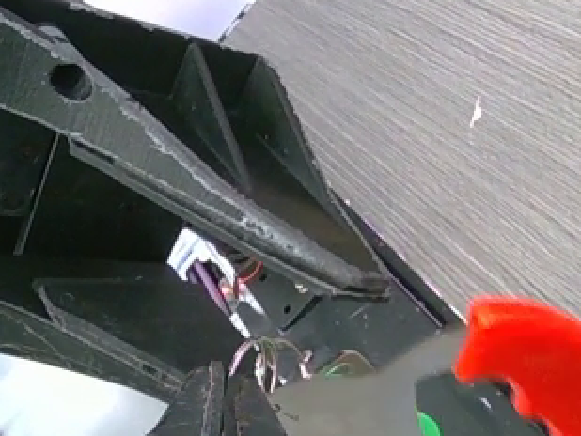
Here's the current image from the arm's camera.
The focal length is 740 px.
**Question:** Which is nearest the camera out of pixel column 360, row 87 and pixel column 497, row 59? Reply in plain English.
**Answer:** The nearer one is pixel column 497, row 59.

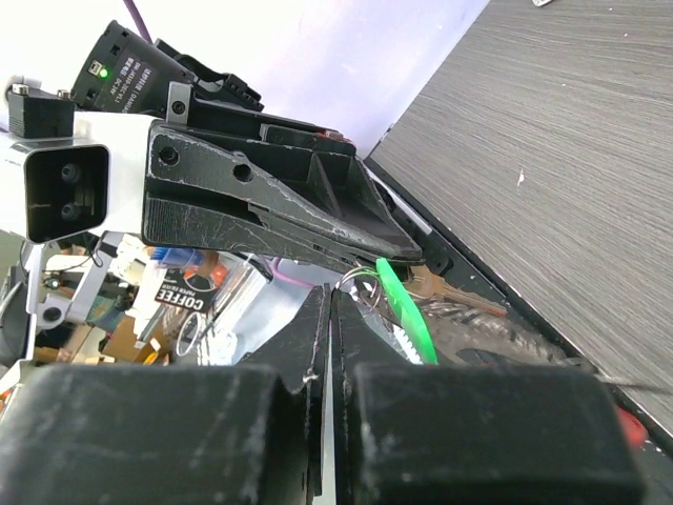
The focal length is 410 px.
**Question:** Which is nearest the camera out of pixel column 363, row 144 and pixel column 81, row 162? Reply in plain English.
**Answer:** The nearer one is pixel column 81, row 162.

